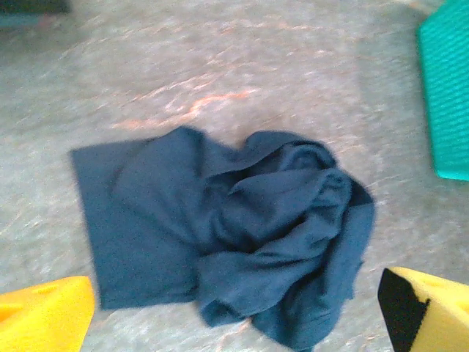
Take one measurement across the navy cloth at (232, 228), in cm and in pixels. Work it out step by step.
Real size ~ 28.4 cm
Edges: (82, 196), (361, 256)
Size in pixels = sqrt((361 - 82)**2 + (256 - 196)**2) = 285 px
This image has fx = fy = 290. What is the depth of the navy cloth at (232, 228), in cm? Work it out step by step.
Depth = focal length * real size / size in pixels = 290 * 28.4 / 285 = 28.9 cm
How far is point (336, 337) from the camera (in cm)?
37.7
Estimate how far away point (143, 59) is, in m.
0.320
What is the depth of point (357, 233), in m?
0.290
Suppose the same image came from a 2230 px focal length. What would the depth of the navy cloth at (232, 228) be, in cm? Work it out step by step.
Depth = focal length * real size / size in pixels = 2230 * 28.4 / 285 = 222.2 cm
